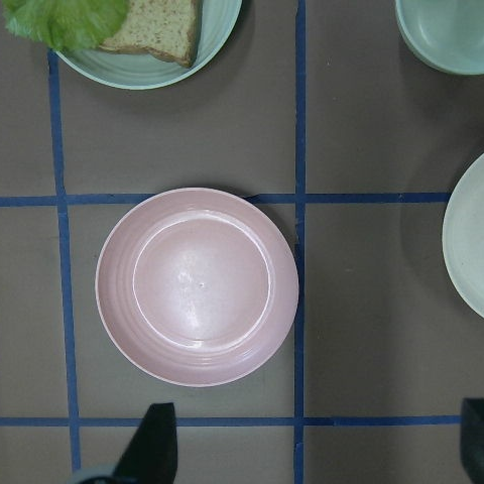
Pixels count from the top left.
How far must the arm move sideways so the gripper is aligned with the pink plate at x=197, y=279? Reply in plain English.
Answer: Around 10.1 cm to the left.
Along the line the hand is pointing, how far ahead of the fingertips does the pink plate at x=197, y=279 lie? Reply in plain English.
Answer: 32.9 cm more.
